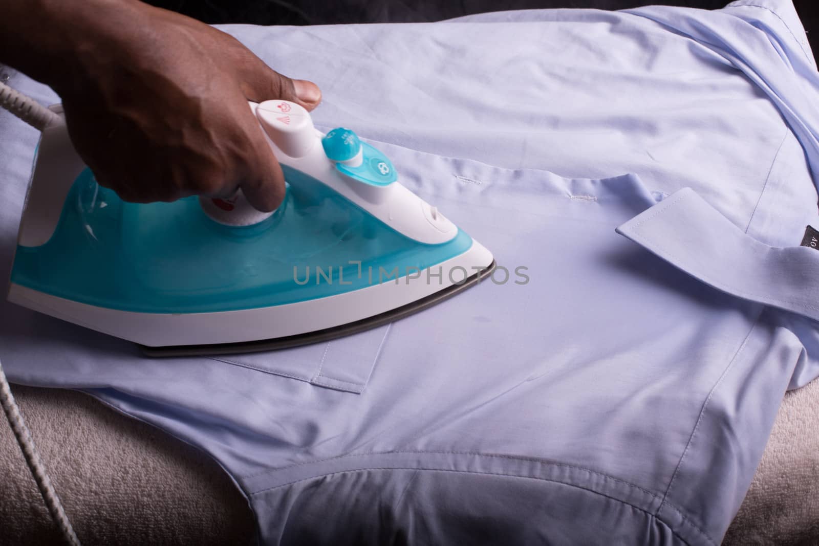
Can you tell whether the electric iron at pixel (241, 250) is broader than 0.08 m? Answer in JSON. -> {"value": true}
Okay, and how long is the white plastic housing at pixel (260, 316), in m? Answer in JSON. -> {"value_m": 0.263}
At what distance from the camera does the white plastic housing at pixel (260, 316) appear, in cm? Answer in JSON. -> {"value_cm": 47.0}
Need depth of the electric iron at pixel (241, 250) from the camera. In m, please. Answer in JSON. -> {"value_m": 0.470}
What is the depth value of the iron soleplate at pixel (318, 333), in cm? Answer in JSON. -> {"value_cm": 48.0}
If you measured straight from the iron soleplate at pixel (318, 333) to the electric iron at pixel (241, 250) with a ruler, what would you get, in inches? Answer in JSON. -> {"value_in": 2.5}
